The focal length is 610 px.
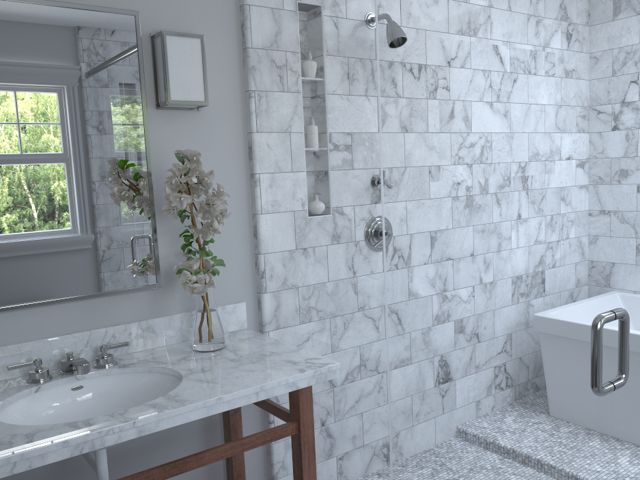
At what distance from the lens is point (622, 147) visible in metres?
5.17

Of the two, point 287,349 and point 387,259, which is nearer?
point 287,349

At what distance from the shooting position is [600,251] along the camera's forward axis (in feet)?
16.4

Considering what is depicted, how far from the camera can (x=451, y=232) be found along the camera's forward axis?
4729 millimetres

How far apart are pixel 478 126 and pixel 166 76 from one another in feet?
11.7

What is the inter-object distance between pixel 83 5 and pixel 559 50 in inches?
185

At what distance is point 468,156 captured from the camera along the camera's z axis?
16.5ft

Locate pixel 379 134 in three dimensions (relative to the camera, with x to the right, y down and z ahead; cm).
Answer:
(53, -95, 543)

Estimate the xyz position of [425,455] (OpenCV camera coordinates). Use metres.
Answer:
(0.72, 1.46, 4.08)

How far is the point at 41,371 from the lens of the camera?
193 centimetres

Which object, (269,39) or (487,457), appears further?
(269,39)

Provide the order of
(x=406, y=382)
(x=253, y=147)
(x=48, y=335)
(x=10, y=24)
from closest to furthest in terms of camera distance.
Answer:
(x=10, y=24), (x=48, y=335), (x=253, y=147), (x=406, y=382)

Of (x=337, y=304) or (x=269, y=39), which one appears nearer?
(x=337, y=304)

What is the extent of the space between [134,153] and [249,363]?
2.76 ft

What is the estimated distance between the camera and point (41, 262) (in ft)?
6.53

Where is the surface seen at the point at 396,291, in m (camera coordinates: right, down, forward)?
(0.57, 0.38, 4.52)

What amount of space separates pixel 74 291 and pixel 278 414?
0.80 metres

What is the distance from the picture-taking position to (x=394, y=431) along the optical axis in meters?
4.19

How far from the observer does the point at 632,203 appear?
4959mm

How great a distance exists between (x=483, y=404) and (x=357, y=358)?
3.12 feet

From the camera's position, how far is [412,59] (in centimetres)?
535

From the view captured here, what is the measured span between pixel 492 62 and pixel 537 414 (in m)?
3.03

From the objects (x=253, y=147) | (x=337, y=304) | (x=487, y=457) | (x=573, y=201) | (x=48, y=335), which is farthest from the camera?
(x=573, y=201)
